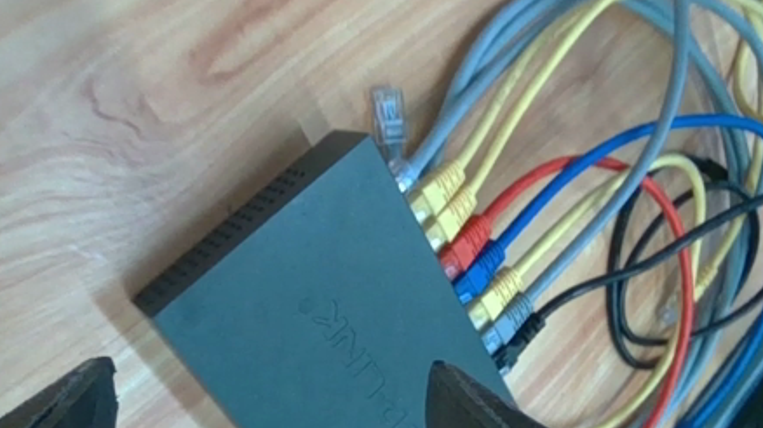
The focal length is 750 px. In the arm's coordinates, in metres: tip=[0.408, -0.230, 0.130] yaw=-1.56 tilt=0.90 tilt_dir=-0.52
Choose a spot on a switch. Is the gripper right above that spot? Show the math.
Switch: at (314, 334)
Spot straight below the gripper: (71, 299)
Error right in the image: about 0.081 m
Error up in the image: about -0.015 m
Image right, in the arm's axes = (cos(yaw), sin(yaw)) = (cos(-1.56), sin(-1.56)) = (0.011, -1.000)
Image up, in the arm's axes = (-sin(yaw), cos(yaw)) = (1.000, 0.011)
Move = error right * image right + error up * image up = 0.081 * (0.011, -1.000) + (-0.015) * (1.000, 0.011) = (-0.014, -0.081) m
Goal = tip + move = (0.408, -0.230) + (-0.014, -0.081) = (0.394, -0.311) m
Length of the move = sqrt((-0.014)^2 + (-0.081)^2) = 0.082 m
Lined up (within 0.02 m)? 0.082 >= 0.02, so no
